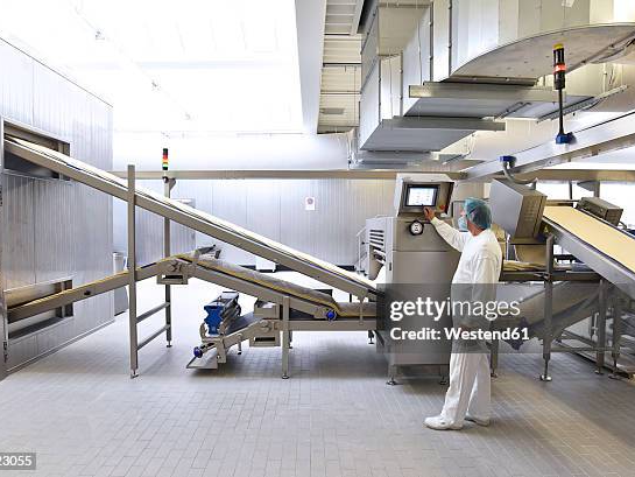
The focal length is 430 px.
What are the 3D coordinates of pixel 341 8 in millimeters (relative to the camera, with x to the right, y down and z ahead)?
(269, -2531, 4750)

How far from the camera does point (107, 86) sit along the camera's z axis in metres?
7.77

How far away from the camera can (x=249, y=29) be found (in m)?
6.65

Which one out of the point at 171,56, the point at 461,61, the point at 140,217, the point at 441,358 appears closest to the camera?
the point at 461,61

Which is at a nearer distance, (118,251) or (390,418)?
(390,418)

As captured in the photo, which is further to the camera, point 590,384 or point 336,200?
point 336,200

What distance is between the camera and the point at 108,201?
19.6ft

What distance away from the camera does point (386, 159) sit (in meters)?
6.94

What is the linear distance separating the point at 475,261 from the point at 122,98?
7.63 metres

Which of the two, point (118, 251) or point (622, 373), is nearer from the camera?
point (622, 373)

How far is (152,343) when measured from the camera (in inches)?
202

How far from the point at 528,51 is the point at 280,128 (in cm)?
678

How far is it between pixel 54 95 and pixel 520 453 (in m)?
5.53

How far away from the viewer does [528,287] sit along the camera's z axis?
14.8ft

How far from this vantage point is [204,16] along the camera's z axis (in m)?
6.42

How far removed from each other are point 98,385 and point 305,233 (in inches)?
276

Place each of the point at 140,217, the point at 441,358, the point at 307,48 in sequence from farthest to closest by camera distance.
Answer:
the point at 140,217 > the point at 307,48 > the point at 441,358

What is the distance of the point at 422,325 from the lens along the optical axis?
3771 millimetres

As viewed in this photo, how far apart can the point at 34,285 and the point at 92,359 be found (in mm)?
974

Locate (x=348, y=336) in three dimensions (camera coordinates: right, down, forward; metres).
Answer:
(0.41, 1.27, 5.61)

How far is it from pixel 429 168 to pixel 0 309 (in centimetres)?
795

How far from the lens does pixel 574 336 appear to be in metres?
4.65

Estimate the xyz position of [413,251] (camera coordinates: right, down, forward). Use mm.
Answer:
(829, 111, 3747)
